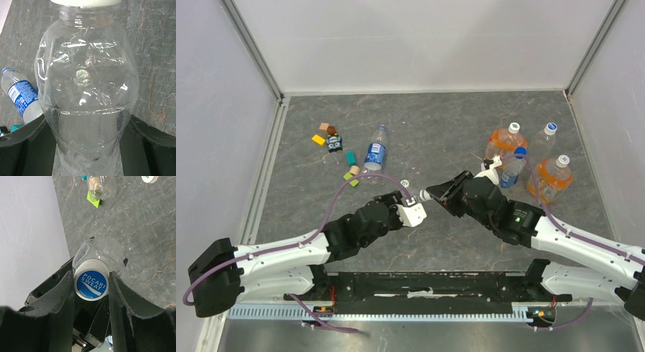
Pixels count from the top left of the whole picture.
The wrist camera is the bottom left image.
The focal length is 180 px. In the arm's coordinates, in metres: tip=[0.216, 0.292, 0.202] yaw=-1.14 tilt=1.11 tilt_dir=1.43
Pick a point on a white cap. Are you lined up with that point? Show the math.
White cap: at (91, 284)
Spot straight below the gripper: (92, 274)
Gap right in the picture ≈ 0.006 m
Gap up in the picture ≈ -0.004 m
Picture right, in the arm's axes = (cos(yaw), sin(yaw)) = (cos(-1.14), sin(-1.14)) = (0.418, -0.909)
Picture up, in the arm's axes = (-sin(yaw), cos(yaw)) = (0.909, 0.418)
Move = gap right * picture right + gap up * picture up = 0.006 * (0.418, -0.909) + (-0.004) * (0.909, 0.418) = (-0.001, -0.007) m
Goal = tip + move = (0.216, 0.292) + (-0.001, -0.007) = (0.215, 0.285) m
Distance to move = sqrt((-0.001)^2 + (-0.007)^2) = 0.007 m
Lined up (within 0.02 m)? 0.007 < 0.02, so yes
